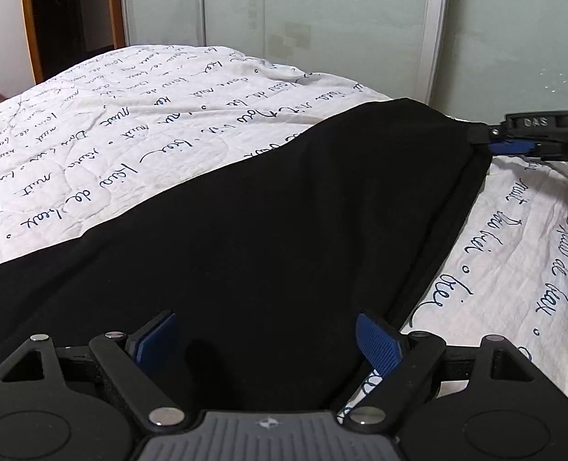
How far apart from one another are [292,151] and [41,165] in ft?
0.879

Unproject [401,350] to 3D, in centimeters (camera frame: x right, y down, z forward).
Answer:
(3.6, 3.7, 9.6)

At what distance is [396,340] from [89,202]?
9.98 inches

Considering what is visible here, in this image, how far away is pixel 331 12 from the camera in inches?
25.48

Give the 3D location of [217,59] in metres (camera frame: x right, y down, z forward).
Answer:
(-0.106, -0.280, 0.504)

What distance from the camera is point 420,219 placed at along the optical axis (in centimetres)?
22.8

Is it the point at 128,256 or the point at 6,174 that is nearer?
the point at 128,256

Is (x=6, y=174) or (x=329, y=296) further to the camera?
(x=6, y=174)

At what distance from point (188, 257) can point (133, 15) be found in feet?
5.400

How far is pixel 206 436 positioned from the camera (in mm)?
53

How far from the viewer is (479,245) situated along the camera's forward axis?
0.218 meters

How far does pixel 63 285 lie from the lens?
17.4cm

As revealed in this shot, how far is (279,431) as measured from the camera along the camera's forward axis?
56 mm

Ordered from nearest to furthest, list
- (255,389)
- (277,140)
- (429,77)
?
1. (255,389)
2. (277,140)
3. (429,77)

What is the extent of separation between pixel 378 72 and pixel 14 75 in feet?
8.289

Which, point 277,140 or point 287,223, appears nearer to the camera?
point 287,223

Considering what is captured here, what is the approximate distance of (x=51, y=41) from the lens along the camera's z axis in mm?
2046

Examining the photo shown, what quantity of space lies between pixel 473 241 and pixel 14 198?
398mm

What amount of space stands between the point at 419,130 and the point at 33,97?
64.6 cm

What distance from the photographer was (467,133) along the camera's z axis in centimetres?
31.5

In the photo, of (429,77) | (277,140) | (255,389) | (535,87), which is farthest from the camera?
(429,77)

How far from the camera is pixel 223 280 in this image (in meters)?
0.185

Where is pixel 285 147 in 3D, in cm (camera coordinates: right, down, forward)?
(0.2, -6.9, 28.1)
